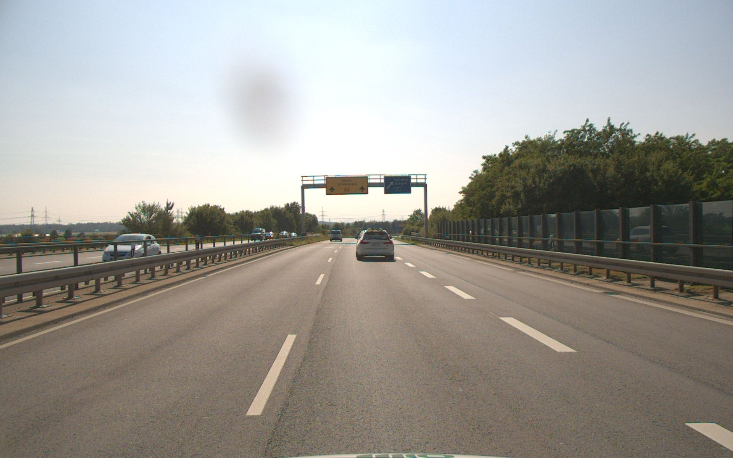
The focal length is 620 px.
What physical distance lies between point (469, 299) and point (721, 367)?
281 inches

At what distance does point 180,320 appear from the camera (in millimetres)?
10497

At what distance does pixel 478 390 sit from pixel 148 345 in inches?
181

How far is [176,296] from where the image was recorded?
14149mm

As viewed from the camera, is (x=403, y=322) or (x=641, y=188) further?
(x=641, y=188)

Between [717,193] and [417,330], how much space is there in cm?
5805

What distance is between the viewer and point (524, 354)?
766 cm

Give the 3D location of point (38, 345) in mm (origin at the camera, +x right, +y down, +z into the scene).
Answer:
(-4390, 1501, 8103)

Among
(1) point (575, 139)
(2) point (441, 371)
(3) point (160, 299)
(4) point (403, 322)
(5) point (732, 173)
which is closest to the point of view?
(2) point (441, 371)

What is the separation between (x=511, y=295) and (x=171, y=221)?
2769 inches

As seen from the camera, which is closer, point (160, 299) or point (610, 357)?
point (610, 357)

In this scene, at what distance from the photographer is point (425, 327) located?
9.78 m

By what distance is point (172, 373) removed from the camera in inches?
263

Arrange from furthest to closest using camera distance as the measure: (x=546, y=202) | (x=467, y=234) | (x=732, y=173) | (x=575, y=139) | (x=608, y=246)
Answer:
(x=575, y=139) > (x=732, y=173) > (x=546, y=202) > (x=467, y=234) > (x=608, y=246)

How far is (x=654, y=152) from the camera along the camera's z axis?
199 ft

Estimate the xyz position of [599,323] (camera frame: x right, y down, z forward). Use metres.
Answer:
(3.76, 1.55, 10.20)

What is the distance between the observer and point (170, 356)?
24.8 ft

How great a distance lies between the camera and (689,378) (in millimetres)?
6427

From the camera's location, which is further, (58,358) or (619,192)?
(619,192)

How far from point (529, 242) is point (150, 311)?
843 inches

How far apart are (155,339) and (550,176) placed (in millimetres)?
53064

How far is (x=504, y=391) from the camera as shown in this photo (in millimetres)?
5936

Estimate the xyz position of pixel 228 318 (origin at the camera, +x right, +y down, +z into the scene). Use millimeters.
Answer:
(-2481, 1530, 10578)
